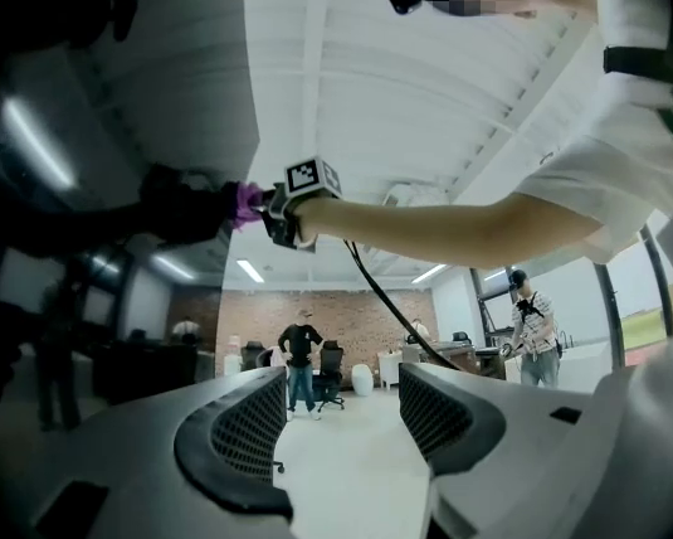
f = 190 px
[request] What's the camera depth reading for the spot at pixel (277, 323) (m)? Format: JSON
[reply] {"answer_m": 4.32}
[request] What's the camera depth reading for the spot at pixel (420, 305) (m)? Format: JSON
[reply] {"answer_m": 4.80}
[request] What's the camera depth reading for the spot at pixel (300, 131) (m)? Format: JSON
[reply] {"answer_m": 1.51}
